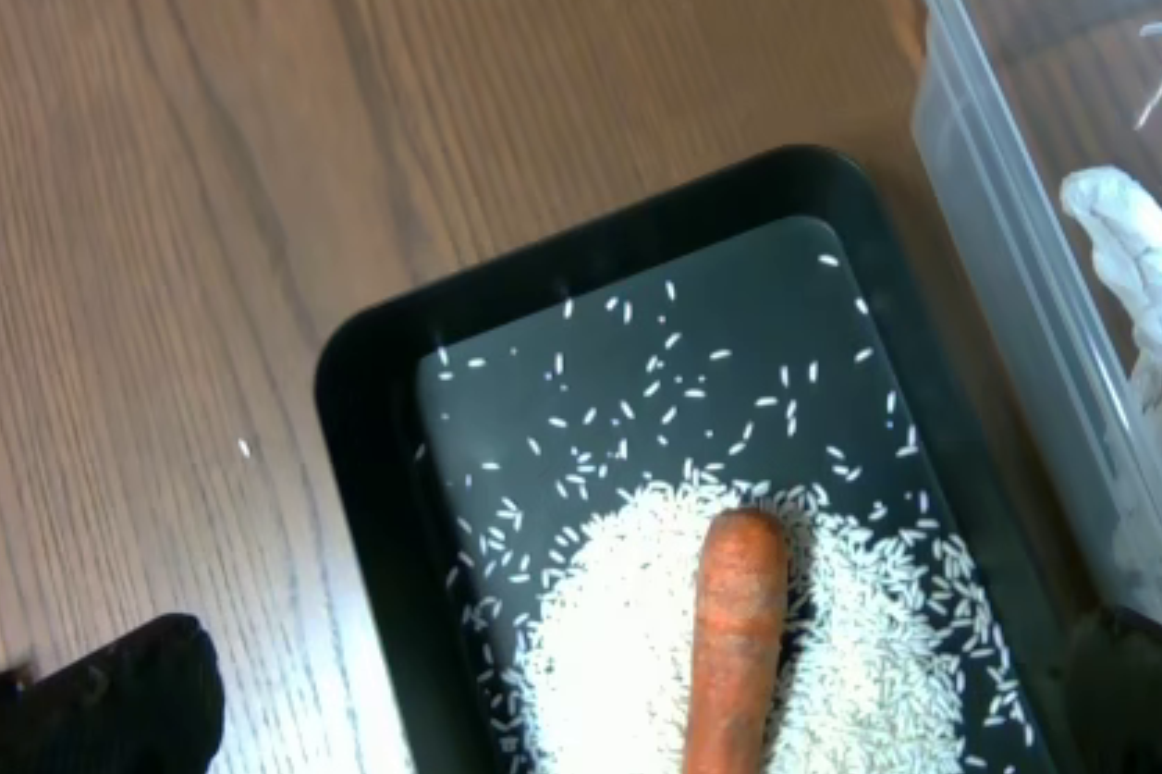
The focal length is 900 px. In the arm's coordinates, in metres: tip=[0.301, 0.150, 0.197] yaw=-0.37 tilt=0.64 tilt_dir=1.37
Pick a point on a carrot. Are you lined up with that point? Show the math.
Carrot: at (741, 586)
Where the gripper would land if lowered vertically: (704, 557)
Offset right in the image ≈ 0.011 m
Offset up in the image ≈ -0.009 m
Image right, in the arm's axes = (cos(yaw), sin(yaw)) = (cos(-0.37), sin(-0.37)) = (0.932, -0.362)
Image up, in the arm's axes = (-sin(yaw), cos(yaw)) = (0.362, 0.932)
Move = offset right · image right + offset up · image up = 0.011 · (0.932, -0.362) + (-0.009) · (0.362, 0.932) = (0.007, -0.012) m
Target = tip + move = (0.301, 0.150) + (0.007, -0.012) = (0.308, 0.138) m
Distance to move = √(0.007² + (-0.012)²) = 0.014 m
Lined up (within 0.02 m)? 0.014 < 0.02, so yes
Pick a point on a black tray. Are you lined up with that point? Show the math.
Black tray: at (425, 414)
Where the gripper would land if lowered vertically: (704, 557)
Offset right in the image ≈ -0.099 m
Offset up in the image ≈ 0.046 m
Image right, in the arm's axes = (cos(yaw), sin(yaw)) = (cos(-0.37), sin(-0.37)) = (0.932, -0.362)
Image up, in the arm's axes = (-sin(yaw), cos(yaw)) = (0.362, 0.932)
Move = offset right · image right + offset up · image up = -0.099 · (0.932, -0.362) + 0.046 · (0.362, 0.932) = (-0.076, 0.079) m
Target = tip + move = (0.301, 0.150) + (-0.076, 0.079) = (0.225, 0.229) m
Distance to move = √((-0.076)² + 0.079²) = 0.110 m
Lined up (within 0.02 m)? 0.110 ≥ 0.02, so no
